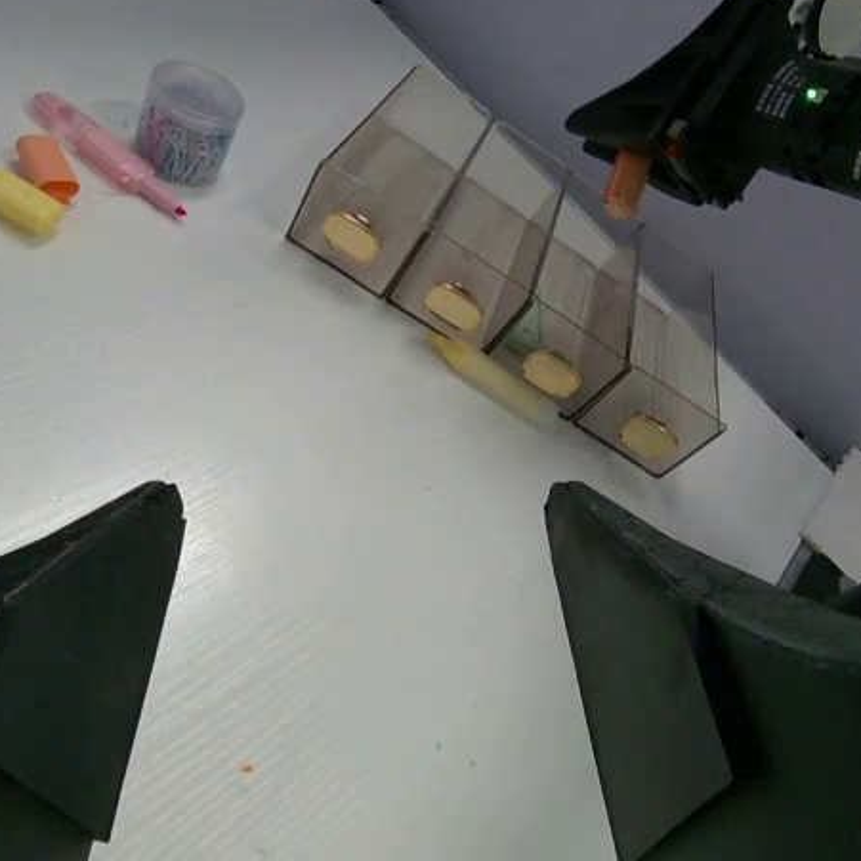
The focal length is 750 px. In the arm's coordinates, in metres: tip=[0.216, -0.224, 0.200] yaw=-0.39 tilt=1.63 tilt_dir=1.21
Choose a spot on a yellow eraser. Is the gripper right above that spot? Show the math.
Yellow eraser: pixel (0, 191)
Where the gripper would land: (150, 771)
Gap right in the picture: about -0.139 m
Gap up in the picture: about 0.259 m
Picture right, in the arm's axes = (cos(yaw), sin(yaw)) = (cos(-0.39), sin(-0.39)) = (0.925, -0.380)
Picture up, in the arm's axes = (-sin(yaw), cos(yaw)) = (0.380, 0.925)
Move = gap right * picture right + gap up * picture up = -0.139 * (0.925, -0.380) + 0.259 * (0.380, 0.925) = (-0.030, 0.292) m
Goal = tip + move = (0.216, -0.224) + (-0.030, 0.292) = (0.186, 0.068) m
Distance to move = sqrt((-0.030)^2 + 0.292^2) = 0.294 m
Lined up (within 0.02 m)? 0.294 >= 0.02, so no
